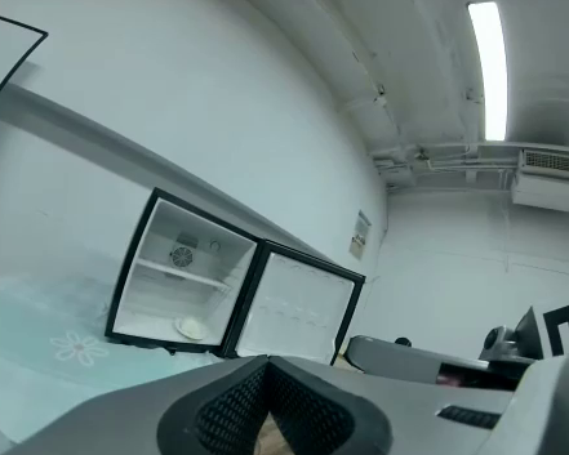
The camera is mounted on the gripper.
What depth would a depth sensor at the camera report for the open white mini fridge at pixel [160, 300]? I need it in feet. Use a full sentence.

The distance between the camera and the open white mini fridge at pixel [160, 300] comes out to 2.2 feet.

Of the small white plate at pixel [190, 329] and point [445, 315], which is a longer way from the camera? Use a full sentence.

Of the small white plate at pixel [190, 329] and point [445, 315], the one with the larger depth is point [445, 315].

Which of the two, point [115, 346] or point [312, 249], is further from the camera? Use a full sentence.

Comparing point [312, 249] and point [115, 346], the more distant object is point [312, 249].

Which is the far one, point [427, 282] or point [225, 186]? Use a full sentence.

In this photo, of point [427, 282] and point [225, 186], the more distant one is point [427, 282].

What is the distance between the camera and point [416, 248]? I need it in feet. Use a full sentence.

In this image, the depth of point [416, 248] is roughly 7.9 feet.

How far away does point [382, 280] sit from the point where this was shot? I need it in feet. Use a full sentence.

Seen from the camera, point [382, 280] lies at a depth of 8.2 feet.

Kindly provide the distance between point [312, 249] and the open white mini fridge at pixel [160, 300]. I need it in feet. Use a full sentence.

From point [312, 249] to the open white mini fridge at pixel [160, 300] it is 4.4 feet.

